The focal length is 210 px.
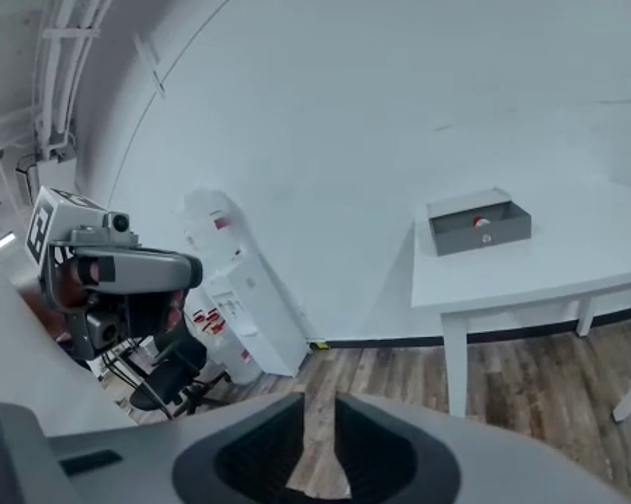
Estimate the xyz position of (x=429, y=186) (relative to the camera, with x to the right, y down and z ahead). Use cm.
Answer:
(42.1, -25.9, 74.0)

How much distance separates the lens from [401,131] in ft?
2.33

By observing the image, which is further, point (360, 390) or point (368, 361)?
point (368, 361)

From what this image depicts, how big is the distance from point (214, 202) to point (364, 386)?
47.85 inches

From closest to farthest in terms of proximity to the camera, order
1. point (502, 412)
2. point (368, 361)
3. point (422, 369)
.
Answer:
point (502, 412) < point (422, 369) < point (368, 361)

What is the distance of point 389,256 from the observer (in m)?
0.90

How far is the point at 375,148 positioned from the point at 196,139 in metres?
0.94

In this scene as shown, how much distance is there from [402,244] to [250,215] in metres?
0.76

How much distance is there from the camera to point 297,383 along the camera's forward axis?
3.545 feet

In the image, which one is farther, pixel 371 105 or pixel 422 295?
pixel 371 105

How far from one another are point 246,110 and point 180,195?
0.71 metres

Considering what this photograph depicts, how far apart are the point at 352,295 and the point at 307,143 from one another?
73.5 centimetres

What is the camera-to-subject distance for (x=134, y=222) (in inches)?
63.21

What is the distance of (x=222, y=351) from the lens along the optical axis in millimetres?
1168

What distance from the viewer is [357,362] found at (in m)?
1.06

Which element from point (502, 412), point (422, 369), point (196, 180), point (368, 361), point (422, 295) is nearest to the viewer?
point (422, 295)

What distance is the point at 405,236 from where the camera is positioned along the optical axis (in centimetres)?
84.6

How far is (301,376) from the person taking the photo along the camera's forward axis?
1.12 meters

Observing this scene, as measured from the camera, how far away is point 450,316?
0.32m

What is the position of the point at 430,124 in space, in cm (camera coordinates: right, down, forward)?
(39.7, -46.6, 66.1)

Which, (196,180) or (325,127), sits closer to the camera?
(325,127)

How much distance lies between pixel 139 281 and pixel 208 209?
101.9cm

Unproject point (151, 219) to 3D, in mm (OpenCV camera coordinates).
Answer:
(-1300, -300, 1473)
